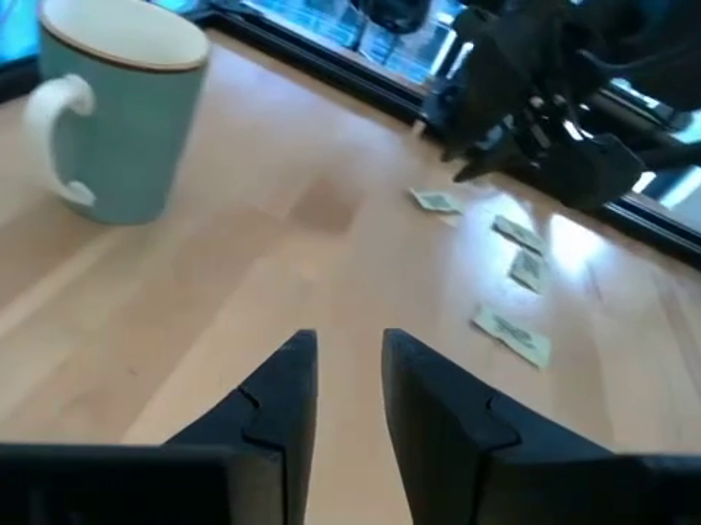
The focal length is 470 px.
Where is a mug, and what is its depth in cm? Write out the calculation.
Location: (108, 111)
Edge pixels: (29, 97), (189, 121)
Span in the image = √((189 - 29)² + (121 - 97)²) = 162 px
Real span ≈ 9.1 cm
Distance from the camera = focal length × real span / span in the image = 470 × 9.1 / 162 = 26.4 cm
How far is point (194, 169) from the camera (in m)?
0.395
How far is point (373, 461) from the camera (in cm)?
25.8
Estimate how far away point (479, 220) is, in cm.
49.7
